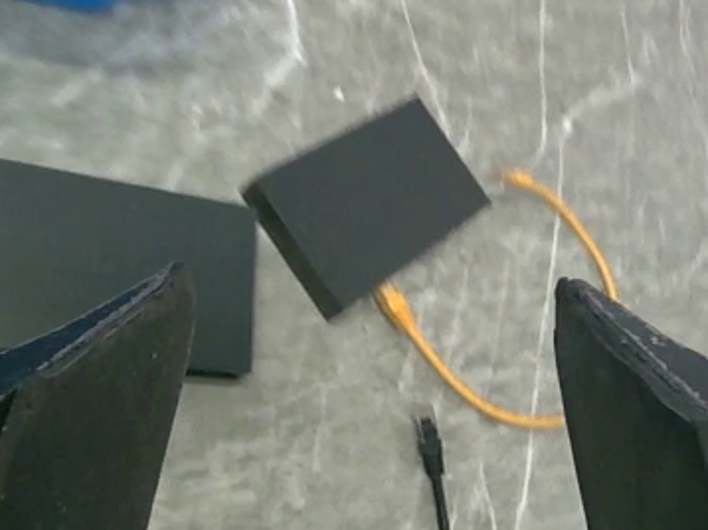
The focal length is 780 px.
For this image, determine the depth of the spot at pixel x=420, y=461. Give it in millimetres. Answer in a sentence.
The depth at the spot at pixel x=420, y=461 is 493 millimetres.
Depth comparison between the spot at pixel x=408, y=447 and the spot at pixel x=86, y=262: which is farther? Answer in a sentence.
Of the spot at pixel x=408, y=447 and the spot at pixel x=86, y=262, the one with the larger depth is the spot at pixel x=408, y=447.
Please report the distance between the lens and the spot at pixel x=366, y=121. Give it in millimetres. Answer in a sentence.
The camera sees the spot at pixel x=366, y=121 at a depth of 532 millimetres.
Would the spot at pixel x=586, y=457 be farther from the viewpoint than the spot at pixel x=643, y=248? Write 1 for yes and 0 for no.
0
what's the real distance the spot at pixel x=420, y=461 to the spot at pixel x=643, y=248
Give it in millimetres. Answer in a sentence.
The straight-line distance between the spot at pixel x=420, y=461 and the spot at pixel x=643, y=248 is 310 millimetres.
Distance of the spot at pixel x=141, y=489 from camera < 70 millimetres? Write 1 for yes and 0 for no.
0
